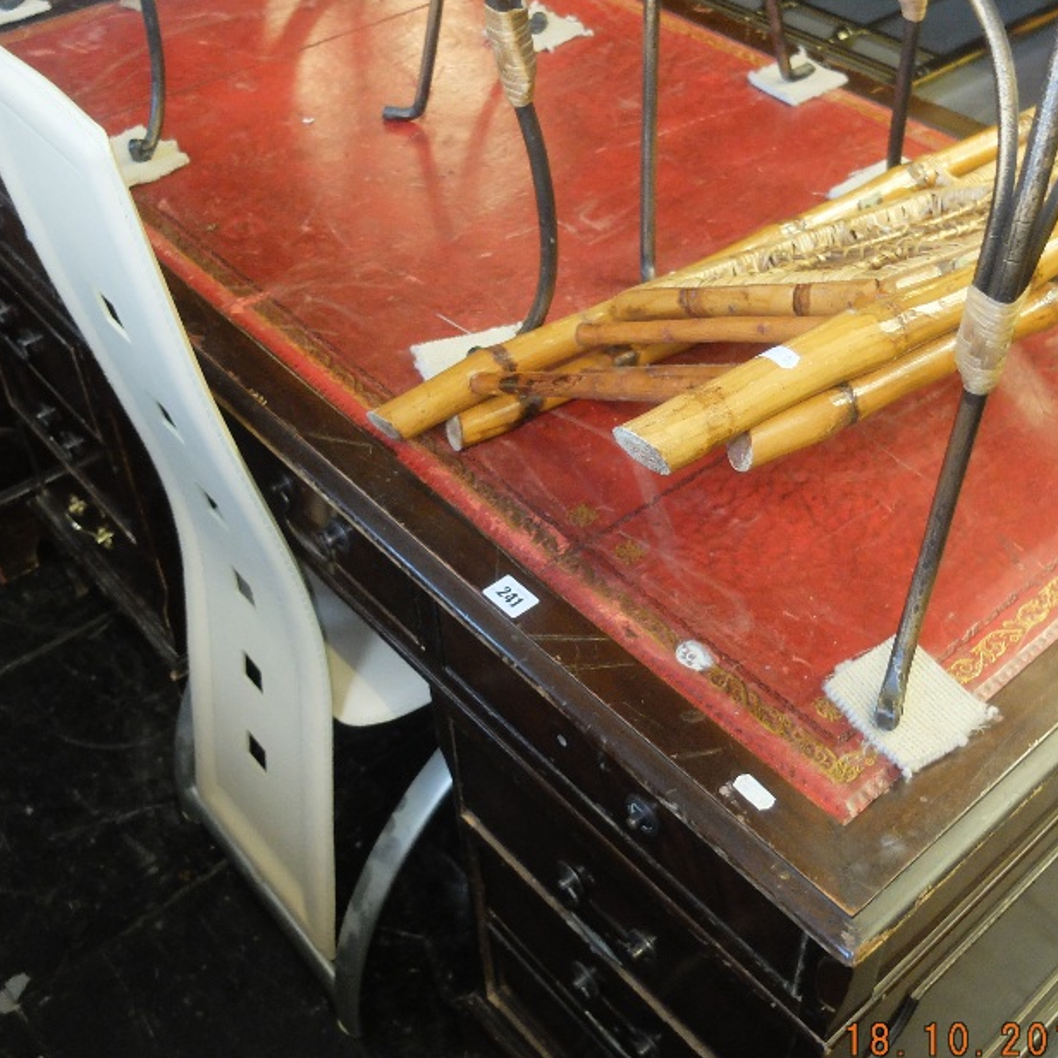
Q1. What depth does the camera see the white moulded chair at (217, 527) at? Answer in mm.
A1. 1436 mm

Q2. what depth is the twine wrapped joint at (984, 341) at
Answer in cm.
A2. 92.9 cm

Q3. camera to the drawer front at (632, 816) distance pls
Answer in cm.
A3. 111.9 cm

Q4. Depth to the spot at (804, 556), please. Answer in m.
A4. 1.182 m

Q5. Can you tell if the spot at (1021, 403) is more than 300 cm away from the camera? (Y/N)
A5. N

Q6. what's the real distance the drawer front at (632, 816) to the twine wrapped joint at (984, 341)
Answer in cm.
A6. 36.9 cm

